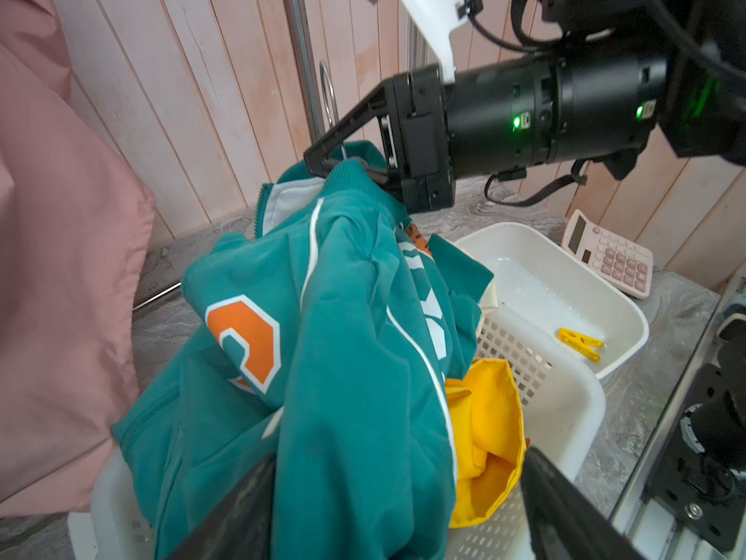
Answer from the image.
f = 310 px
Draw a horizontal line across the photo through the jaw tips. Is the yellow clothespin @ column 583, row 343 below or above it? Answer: Above
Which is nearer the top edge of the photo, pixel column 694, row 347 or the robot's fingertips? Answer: Pixel column 694, row 347
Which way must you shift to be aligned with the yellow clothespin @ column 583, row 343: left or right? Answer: Right
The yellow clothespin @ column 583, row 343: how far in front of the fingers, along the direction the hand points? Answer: 0.282 meters
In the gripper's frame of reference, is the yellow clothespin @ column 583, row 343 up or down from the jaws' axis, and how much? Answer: Down by 0.166 meters
